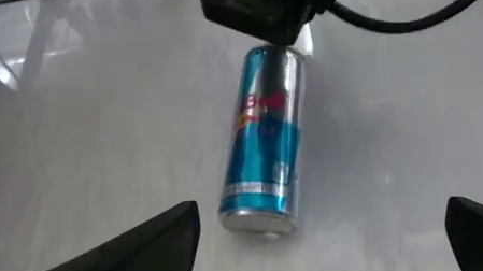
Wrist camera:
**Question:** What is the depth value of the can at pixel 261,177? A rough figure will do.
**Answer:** 210 mm

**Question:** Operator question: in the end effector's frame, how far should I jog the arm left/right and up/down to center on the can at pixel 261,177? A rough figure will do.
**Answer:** 28 mm to the left; 26 mm down

